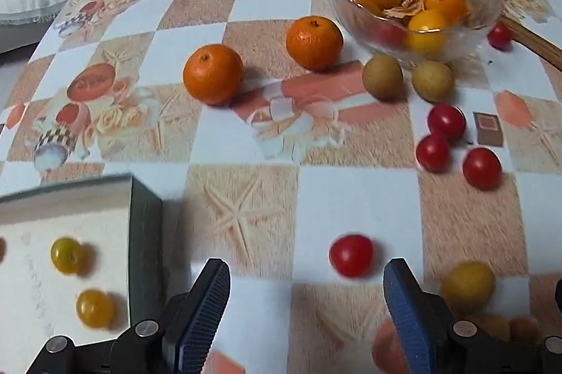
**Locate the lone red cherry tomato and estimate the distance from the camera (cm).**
x=351, y=254, 14.2 centimetres

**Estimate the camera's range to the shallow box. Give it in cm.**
14.6 centimetres.

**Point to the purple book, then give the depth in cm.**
Not found.

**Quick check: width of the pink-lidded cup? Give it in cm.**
Not in this picture.

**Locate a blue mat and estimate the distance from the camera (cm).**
Not in this picture.

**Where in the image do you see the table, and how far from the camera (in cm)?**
x=356, y=200, 17.0 centimetres

